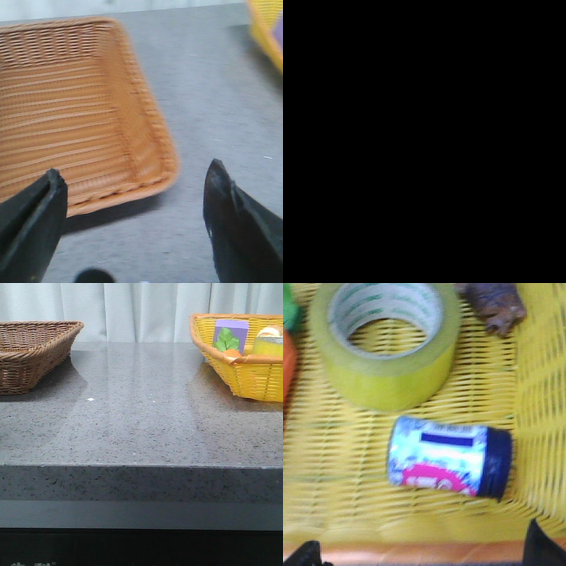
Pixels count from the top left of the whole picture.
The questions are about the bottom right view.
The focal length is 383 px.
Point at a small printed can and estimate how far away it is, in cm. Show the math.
Pixel: (449, 456)
Endpoints: (388, 450), (511, 464)
Apparent span = sqrt((511 - 388)^2 + (464 - 450)^2) = 124 px
Actual span: about 7.8 cm
Depth = focal length * actual span / apparent span = 383 * 7.8 / 124 = 24.1 cm
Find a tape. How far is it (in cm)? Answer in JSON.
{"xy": [387, 341], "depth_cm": 34.0}
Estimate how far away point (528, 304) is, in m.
0.322
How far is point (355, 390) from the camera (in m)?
0.290
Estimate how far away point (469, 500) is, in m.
0.272
